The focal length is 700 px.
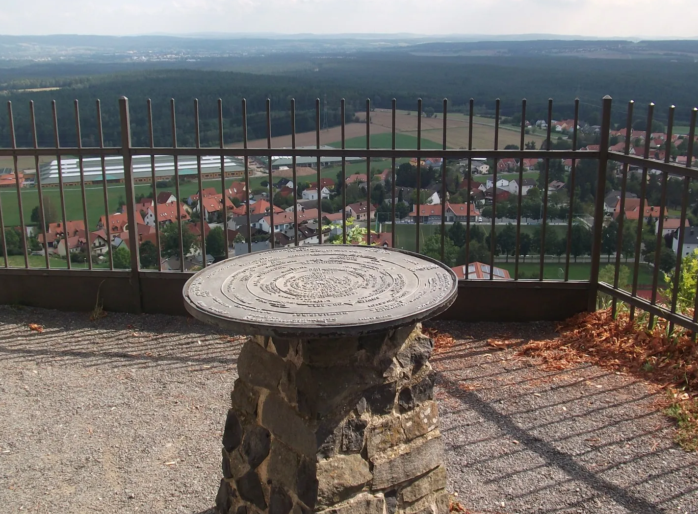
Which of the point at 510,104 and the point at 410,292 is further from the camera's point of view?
the point at 510,104

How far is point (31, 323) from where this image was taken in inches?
263

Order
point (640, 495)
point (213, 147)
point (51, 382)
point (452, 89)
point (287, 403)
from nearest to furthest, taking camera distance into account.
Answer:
point (287, 403) → point (640, 495) → point (51, 382) → point (213, 147) → point (452, 89)

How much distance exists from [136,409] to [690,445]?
367 cm

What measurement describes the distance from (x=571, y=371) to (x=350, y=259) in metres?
2.42

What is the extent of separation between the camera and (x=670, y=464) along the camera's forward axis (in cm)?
406

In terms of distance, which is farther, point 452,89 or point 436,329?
point 452,89

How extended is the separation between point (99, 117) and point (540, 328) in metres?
4.45

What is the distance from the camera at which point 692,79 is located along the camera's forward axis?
28249 millimetres

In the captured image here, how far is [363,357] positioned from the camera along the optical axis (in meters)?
3.11

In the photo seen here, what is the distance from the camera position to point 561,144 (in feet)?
20.7

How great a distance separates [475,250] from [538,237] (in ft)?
2.10

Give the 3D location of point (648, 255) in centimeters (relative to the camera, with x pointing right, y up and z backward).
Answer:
(261, 2, -610)

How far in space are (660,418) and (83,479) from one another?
3.65 meters

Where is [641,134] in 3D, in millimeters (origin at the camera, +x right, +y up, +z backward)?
(2580, 1080, -6159)

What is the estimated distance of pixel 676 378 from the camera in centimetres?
511

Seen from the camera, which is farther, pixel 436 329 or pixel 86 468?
pixel 436 329

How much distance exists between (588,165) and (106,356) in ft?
14.8

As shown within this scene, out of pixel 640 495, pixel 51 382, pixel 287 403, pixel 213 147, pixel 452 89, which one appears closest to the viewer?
pixel 287 403

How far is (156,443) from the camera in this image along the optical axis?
14.7 feet

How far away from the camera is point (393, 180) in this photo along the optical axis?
638 centimetres

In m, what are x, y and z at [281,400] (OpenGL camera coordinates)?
(-0.30, -0.64, -3.13)

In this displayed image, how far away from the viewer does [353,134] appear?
7014 mm
